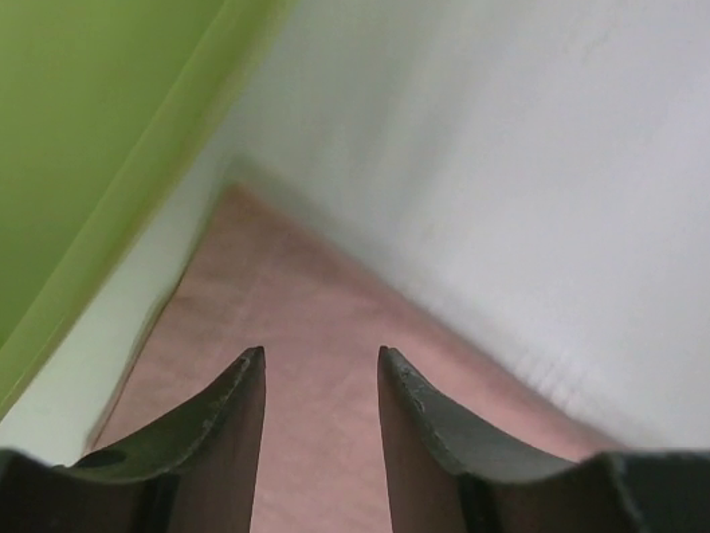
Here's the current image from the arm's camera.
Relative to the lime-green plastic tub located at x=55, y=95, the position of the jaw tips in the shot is lower.
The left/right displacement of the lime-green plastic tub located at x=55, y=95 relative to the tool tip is 9.8 centimetres to the left.
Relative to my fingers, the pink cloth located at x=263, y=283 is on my left.
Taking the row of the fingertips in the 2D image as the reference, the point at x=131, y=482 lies below it.
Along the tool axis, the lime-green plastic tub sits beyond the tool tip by 10.0 centimetres.
